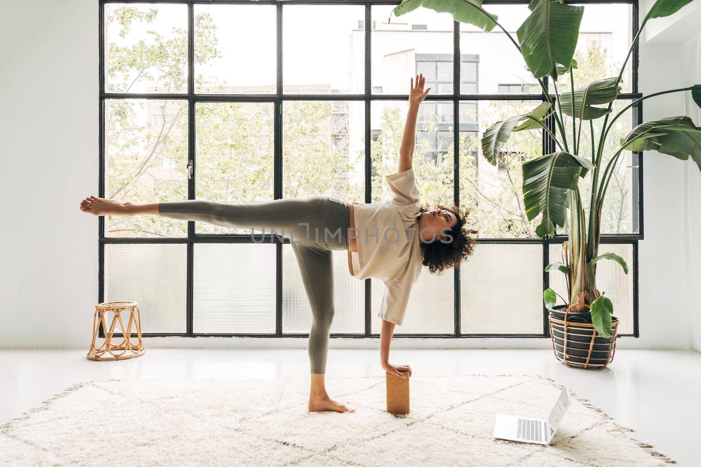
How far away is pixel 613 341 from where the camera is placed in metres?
3.05

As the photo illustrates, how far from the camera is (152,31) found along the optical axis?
3.62 m

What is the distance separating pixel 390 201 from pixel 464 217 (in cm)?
39

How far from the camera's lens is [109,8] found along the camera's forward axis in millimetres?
3639

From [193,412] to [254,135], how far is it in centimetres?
217

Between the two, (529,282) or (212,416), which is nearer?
(212,416)

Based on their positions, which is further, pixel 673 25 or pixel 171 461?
pixel 673 25

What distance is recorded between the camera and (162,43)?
3619mm

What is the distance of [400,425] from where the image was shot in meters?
2.07

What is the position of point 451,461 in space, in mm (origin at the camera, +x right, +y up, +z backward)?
(384, -870, -1718)

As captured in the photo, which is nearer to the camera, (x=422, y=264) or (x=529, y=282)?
(x=422, y=264)

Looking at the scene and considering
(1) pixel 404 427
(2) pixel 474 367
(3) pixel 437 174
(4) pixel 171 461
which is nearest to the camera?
(4) pixel 171 461

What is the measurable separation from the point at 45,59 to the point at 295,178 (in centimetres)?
217

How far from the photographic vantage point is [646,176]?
141 inches

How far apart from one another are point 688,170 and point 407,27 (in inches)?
98.6

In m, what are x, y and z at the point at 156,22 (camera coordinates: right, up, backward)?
(-1.56, 1.69, -3.62)

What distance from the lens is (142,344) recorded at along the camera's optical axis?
348 cm

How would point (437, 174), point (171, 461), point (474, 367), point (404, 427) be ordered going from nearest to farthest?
1. point (171, 461)
2. point (404, 427)
3. point (474, 367)
4. point (437, 174)

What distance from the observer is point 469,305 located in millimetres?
3631

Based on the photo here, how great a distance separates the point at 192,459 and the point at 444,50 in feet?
10.9

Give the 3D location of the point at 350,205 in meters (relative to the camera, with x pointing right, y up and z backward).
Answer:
(0.00, 0.14, -2.22)

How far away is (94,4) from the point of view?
354cm

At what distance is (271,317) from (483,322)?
5.60ft
